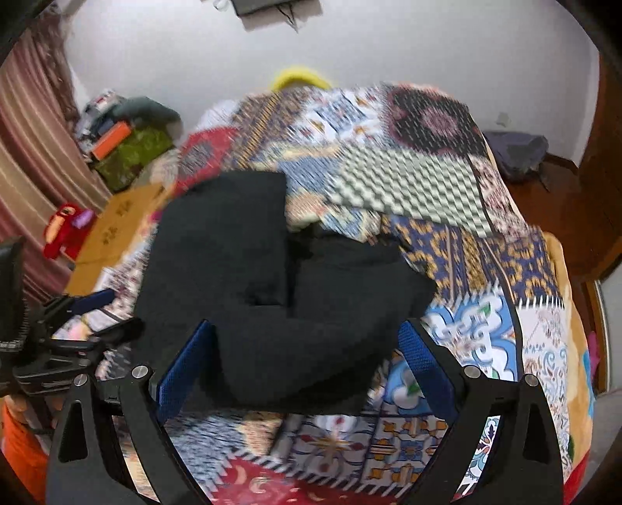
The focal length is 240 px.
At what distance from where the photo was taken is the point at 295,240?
0.28 metres

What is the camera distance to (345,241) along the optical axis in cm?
27.7

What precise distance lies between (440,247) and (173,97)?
1.71 m

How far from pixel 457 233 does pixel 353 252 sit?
16.2 cm

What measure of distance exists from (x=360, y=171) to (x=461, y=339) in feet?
0.91

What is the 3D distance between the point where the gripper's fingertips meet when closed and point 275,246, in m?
0.11

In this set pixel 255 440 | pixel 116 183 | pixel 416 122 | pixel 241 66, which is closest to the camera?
pixel 255 440

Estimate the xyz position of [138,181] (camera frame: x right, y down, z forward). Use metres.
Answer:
(-0.796, -0.360, 0.914)

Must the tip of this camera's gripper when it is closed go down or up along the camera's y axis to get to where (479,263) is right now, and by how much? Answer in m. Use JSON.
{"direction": "up", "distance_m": 0.028}

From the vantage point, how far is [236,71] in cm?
101.9

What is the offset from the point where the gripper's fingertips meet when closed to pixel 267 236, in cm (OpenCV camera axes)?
(-3.5, -5.5, 9.4)

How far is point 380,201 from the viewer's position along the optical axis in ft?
1.04

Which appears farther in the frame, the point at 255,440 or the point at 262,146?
the point at 262,146

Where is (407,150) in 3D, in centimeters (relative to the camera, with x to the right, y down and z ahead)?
(20.4, -20.8, 40.7)

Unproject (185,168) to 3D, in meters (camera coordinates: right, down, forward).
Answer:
(-0.281, -0.212, 0.495)

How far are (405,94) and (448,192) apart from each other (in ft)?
1.03

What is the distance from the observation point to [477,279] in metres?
0.23

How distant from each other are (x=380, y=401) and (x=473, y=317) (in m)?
0.12

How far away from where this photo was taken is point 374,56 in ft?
2.80

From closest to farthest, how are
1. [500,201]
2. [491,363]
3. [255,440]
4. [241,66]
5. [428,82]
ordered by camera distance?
[491,363]
[255,440]
[500,201]
[428,82]
[241,66]

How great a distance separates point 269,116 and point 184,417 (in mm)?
623

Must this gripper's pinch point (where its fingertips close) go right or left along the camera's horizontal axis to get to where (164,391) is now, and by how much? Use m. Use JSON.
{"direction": "left", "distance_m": 0.047}

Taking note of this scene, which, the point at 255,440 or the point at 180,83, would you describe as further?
the point at 180,83

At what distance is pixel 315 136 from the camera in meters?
0.46

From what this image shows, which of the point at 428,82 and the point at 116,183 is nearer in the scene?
the point at 428,82

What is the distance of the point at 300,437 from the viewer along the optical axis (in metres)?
0.17
